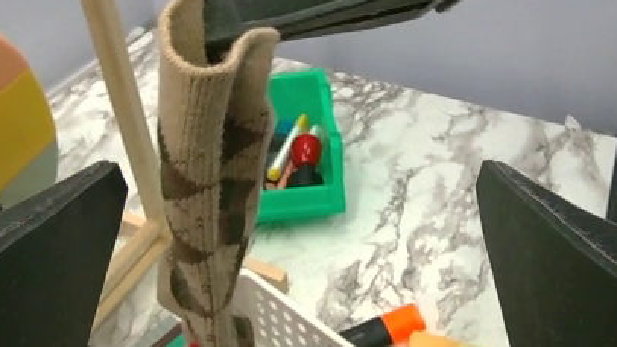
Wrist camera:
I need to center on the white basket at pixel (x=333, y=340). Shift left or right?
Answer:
Right
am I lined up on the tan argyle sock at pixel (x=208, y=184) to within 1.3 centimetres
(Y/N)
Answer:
N
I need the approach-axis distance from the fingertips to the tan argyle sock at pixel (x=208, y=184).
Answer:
About 0.007 metres
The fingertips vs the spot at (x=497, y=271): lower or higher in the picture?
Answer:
Higher
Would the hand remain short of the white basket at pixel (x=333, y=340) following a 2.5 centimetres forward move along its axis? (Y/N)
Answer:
Y
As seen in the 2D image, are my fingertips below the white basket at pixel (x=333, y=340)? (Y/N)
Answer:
N
